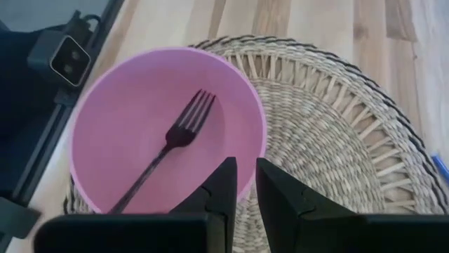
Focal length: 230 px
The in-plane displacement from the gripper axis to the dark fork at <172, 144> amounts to 0.062 meters left and 0.038 meters down.
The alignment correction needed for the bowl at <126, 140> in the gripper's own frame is 0.104 meters left and 0.032 meters down.
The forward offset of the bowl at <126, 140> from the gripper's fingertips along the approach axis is 0.101 meters.
